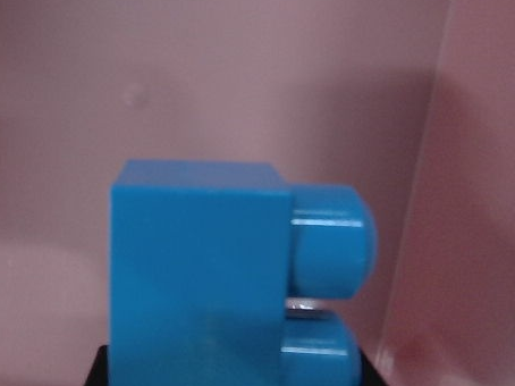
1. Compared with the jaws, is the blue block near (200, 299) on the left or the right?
Left.
